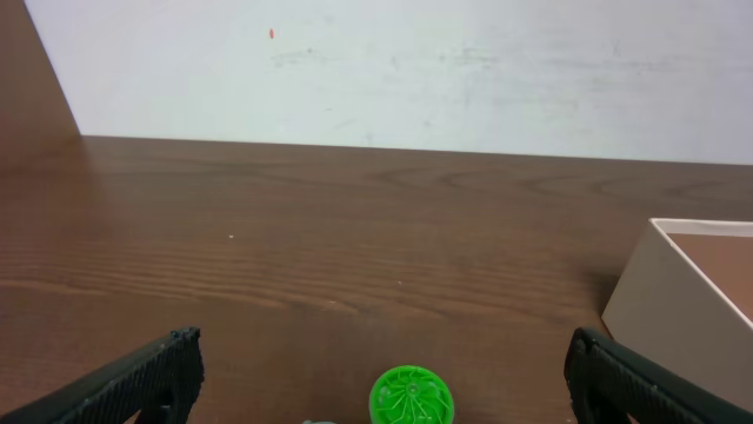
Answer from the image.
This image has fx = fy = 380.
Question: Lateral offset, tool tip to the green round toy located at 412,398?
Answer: 2.1 cm right.

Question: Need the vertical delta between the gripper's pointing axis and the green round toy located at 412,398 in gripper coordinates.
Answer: 12.8 cm down.

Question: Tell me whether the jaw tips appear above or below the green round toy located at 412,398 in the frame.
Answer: Above.

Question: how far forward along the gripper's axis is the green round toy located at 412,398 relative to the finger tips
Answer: About 8.5 cm.

